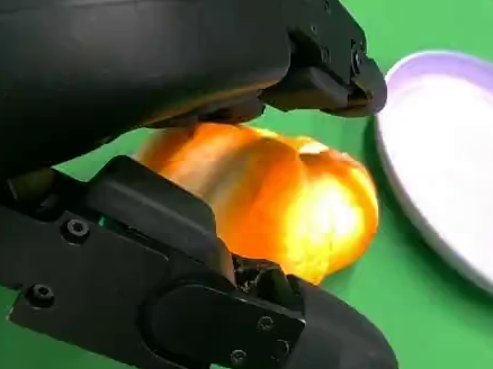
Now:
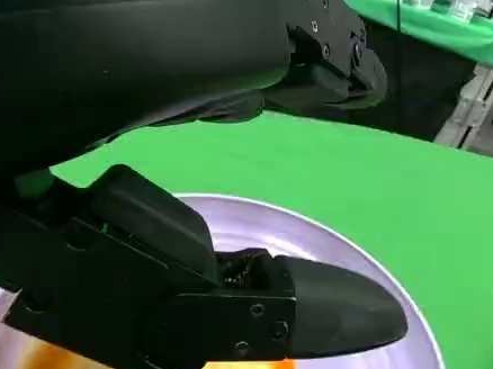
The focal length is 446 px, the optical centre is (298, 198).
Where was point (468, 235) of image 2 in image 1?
out of view
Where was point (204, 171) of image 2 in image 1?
[459, 42]
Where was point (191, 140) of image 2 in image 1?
[445, 10]
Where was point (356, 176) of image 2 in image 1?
out of view
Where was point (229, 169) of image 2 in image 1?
[476, 45]
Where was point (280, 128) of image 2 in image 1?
out of view
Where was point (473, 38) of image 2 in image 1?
out of view
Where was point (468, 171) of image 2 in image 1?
out of view
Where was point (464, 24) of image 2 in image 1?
out of view
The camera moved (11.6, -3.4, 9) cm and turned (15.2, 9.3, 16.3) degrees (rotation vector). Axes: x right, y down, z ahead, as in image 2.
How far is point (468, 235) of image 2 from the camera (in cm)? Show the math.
In image 1: out of view, so can't triangulate
Depth by eye ~ 36.1 cm
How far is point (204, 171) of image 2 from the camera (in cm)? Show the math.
In image 1: (459, 42)
Lens distortion: small
Without the rotation = (459, 42) rotated by (-15.2, -9.3, -16.3) degrees = (345, 143)
Disparity in x = 345 - 204 = 141 px
Pixels from centre = 345 - 298 = 47 px
Depth = (focal length * move right - pixels from centre * move ahead) / disparity = (446 * 11.6 - 47 * 9) / 141 = (5173.6 - 423) / 141 = 4750.6 / 141 = 33.7 cm
